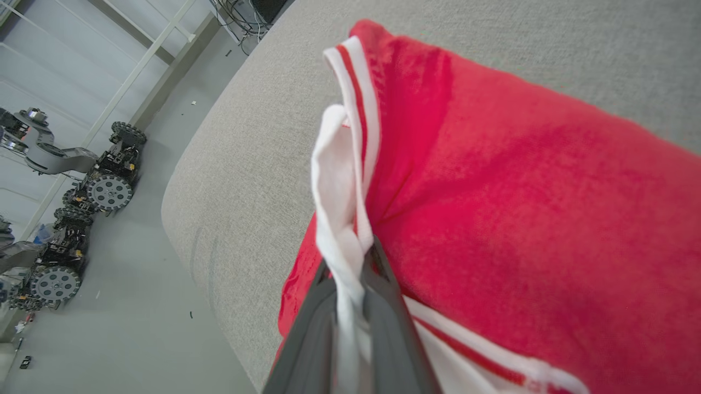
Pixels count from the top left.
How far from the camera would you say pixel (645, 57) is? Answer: 13.0 centimetres
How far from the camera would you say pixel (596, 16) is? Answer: 15.7 centimetres
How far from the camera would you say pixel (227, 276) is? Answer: 22.6 centimetres
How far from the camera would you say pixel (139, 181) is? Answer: 169.4 centimetres
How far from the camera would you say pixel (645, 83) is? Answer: 12.4 centimetres
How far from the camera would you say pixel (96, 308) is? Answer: 136.9 centimetres
